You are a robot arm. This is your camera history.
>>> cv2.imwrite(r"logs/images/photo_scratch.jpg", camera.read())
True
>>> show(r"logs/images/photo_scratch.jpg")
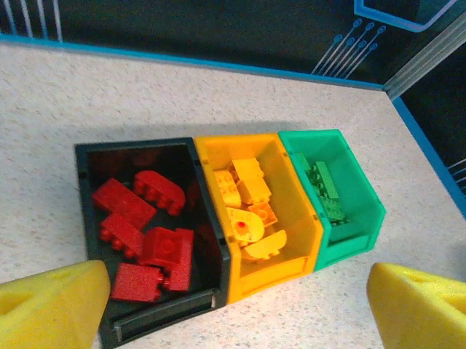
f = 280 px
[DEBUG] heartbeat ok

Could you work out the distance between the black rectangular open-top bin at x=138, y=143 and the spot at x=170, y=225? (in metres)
~0.106m.

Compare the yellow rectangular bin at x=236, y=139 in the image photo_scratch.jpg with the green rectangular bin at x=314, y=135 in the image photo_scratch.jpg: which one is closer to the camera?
The yellow rectangular bin.

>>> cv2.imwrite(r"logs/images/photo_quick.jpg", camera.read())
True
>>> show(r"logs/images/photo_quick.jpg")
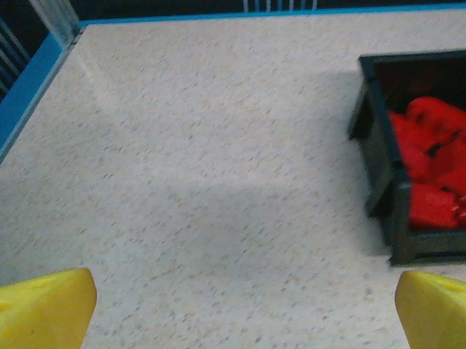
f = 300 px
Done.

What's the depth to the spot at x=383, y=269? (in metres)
~0.244m.

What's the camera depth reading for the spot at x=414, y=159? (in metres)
~0.258m.

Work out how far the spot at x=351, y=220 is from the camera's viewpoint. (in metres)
~0.271m.

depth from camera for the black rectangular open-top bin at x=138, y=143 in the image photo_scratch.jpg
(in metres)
~0.289m.

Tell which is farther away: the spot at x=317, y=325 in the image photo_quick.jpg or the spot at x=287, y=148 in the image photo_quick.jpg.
The spot at x=287, y=148 in the image photo_quick.jpg.

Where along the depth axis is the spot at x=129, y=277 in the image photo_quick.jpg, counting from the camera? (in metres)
~0.265m.

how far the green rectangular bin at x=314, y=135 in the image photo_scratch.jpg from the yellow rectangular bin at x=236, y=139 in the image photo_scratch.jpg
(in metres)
~0.129m.

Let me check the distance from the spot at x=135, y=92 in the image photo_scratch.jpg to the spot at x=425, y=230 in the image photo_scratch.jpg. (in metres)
~0.560m.

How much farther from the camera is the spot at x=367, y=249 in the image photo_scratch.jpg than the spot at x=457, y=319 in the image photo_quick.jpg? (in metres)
0.333m.

